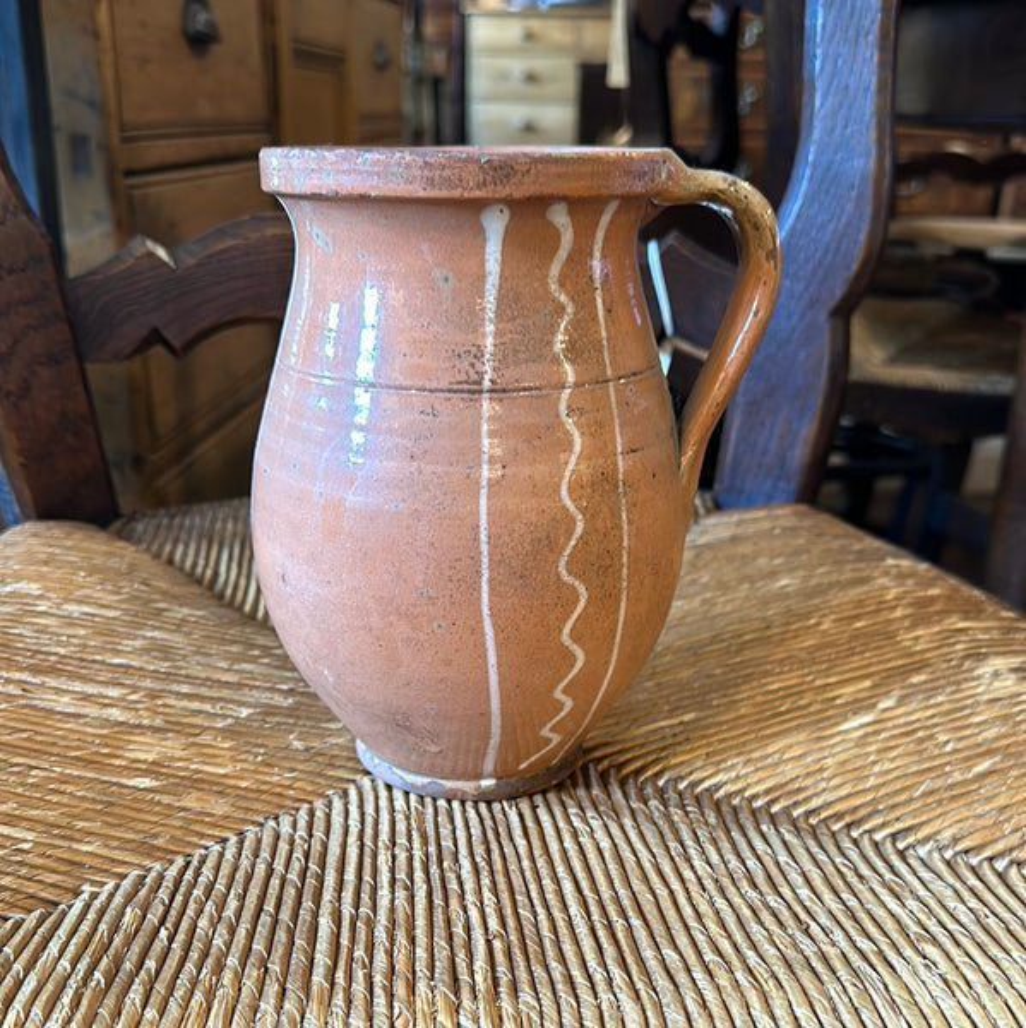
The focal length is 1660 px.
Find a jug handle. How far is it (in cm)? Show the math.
Pixel: (737, 309)
Endpoints: (689, 501), (737, 179)
Span in pixels = sqrt((737 - 689)^2 + (501 - 179)^2) = 326 px
True span: about 12.0 cm
Distance from the camera = focal length * true span / span in pixels = 1660 * 12.0 / 326 = 61.1 cm
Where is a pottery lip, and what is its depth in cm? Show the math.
Pixel: (466, 170)
Endpoints: (261, 173), (682, 167)
Span in pixels = sqrt((682 - 261)^2 + (173 - 167)^2) = 421 px
True span: about 13.5 cm
Distance from the camera = focal length * true span / span in pixels = 1660 * 13.5 / 421 = 53.2 cm
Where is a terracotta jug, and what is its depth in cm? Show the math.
Pixel: (483, 446)
Endpoints: (437, 790), (519, 153)
Span in pixels = sqrt((519 - 437)^2 + (790 - 153)^2) = 642 px
True span: about 22.0 cm
Distance from the camera = focal length * true span / span in pixels = 1660 * 22.0 / 642 = 56.9 cm
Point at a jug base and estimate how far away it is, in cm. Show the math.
Pixel: (466, 783)
Endpoints: (360, 761), (569, 773)
Span in pixels = sqrt((569 - 360)^2 + (773 - 761)^2) = 209 px
True span: about 8.0 cm
Distance from the camera = focal length * true span / span in pixels = 1660 * 8.0 / 209 = 63.5 cm
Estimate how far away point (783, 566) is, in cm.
80.2
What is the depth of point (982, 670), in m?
0.692
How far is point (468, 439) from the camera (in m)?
0.553
